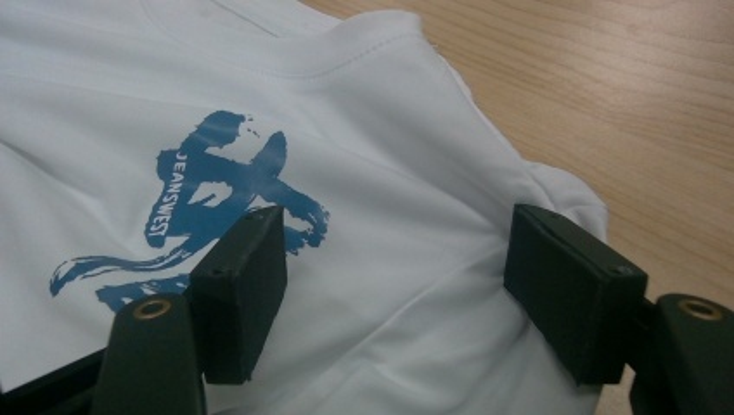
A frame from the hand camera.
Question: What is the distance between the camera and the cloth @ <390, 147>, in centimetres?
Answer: The depth is 11.3 cm.

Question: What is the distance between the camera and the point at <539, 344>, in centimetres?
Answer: The depth is 8.2 cm.

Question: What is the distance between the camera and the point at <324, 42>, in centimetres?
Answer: The depth is 14.0 cm.

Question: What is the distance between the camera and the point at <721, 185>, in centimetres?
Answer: The depth is 11.8 cm.

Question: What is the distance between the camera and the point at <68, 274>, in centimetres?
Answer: The depth is 9.4 cm.

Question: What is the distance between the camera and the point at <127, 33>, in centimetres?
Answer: The depth is 16.0 cm.

